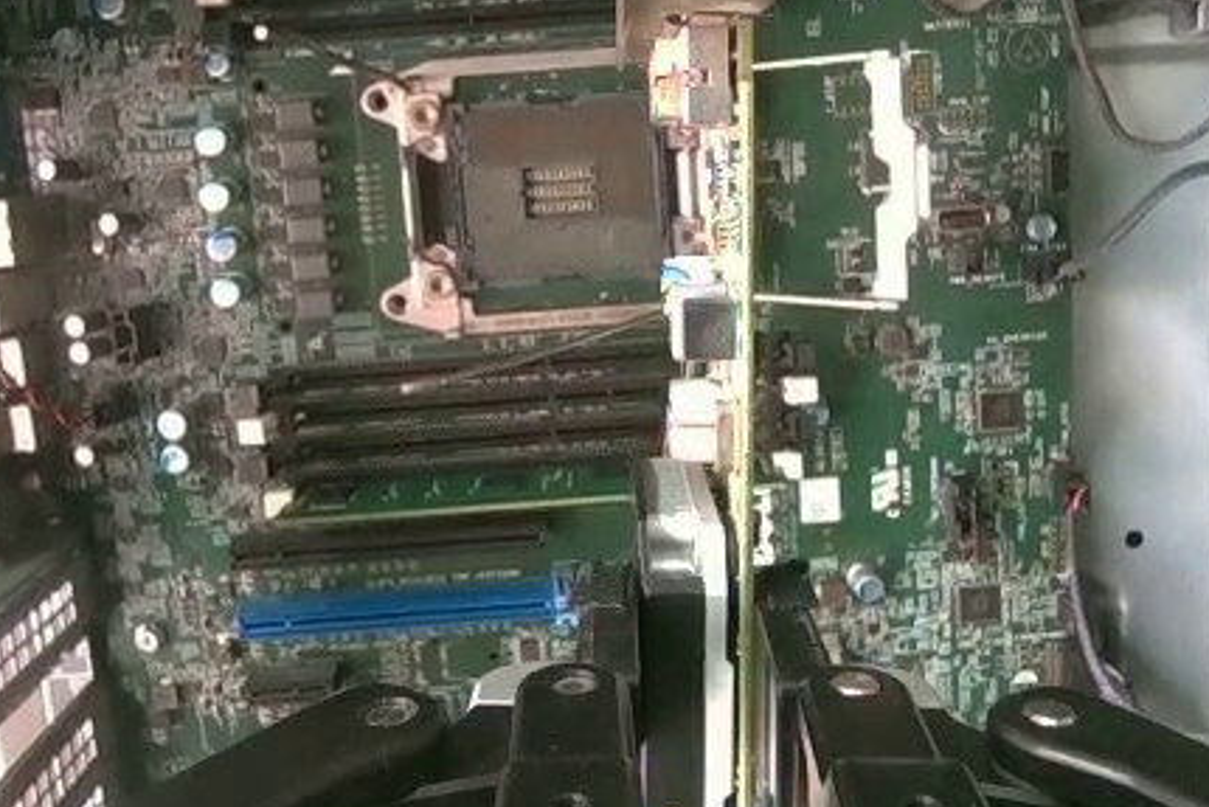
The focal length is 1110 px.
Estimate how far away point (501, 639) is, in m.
0.323
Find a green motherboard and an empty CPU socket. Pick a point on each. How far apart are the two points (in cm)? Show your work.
Green motherboard: pixel (920, 341), depth ≈ 31.5 cm
Empty CPU socket: pixel (541, 186), depth ≈ 30.4 cm
Gap across the image ≈ 11.5 cm
Depth gap = 31.5 − 30.4 = 1.1 cm
Straight-line distance = √(gap across the image² + depth gap²) = √(11.5² + 1.1²) = 11.6 cm
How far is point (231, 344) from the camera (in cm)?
30.9
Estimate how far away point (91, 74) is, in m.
0.299
